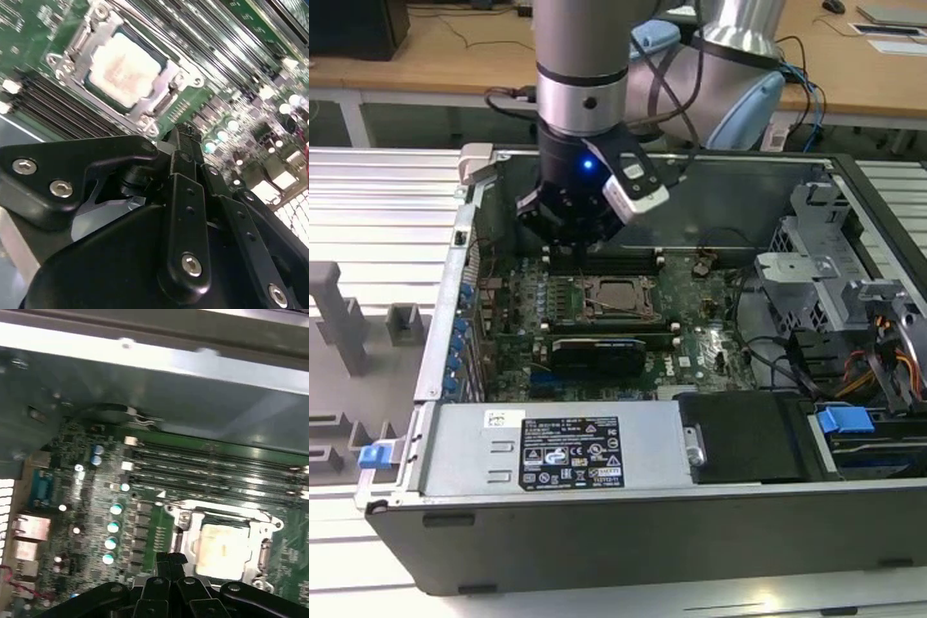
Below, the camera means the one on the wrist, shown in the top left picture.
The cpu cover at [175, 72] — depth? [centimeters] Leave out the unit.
18.6
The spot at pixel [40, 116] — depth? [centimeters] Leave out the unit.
21.5
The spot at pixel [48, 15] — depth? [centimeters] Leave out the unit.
17.6
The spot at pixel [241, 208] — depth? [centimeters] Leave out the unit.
9.6
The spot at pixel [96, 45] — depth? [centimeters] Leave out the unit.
17.8
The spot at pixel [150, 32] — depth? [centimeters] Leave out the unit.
17.5
